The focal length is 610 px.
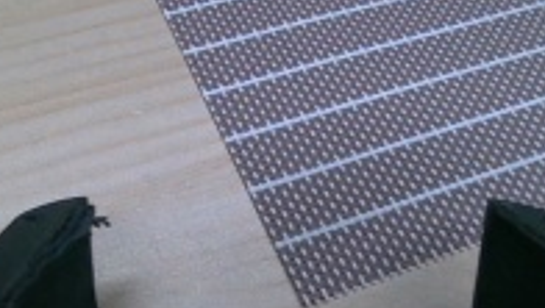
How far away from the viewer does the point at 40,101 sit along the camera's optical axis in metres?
0.13

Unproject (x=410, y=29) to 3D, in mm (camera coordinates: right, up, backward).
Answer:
(32, 29, -146)

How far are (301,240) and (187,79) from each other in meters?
0.04

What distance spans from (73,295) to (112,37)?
75 mm

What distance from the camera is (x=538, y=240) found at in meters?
0.08

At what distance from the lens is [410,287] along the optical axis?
109mm

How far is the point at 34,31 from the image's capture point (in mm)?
137

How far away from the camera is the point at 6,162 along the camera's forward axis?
11.7 cm

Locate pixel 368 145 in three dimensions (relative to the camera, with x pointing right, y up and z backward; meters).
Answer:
(0.019, 0.001, -0.126)

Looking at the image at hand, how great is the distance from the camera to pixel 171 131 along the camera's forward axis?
0.407 ft

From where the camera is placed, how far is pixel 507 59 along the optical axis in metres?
0.14

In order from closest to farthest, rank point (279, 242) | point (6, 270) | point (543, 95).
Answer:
point (6, 270) → point (279, 242) → point (543, 95)

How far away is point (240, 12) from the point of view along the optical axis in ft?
0.48

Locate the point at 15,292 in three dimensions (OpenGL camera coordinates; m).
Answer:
(-0.028, -0.015, -0.062)

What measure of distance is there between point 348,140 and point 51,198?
6.0cm

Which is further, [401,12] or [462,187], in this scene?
[401,12]

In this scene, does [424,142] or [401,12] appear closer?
[424,142]

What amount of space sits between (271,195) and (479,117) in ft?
0.16

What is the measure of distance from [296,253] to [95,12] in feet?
0.25

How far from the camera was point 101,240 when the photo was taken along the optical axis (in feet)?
0.36

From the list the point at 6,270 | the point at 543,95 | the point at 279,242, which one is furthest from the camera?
the point at 543,95

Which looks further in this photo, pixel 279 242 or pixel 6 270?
pixel 279 242

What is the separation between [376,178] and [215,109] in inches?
1.43
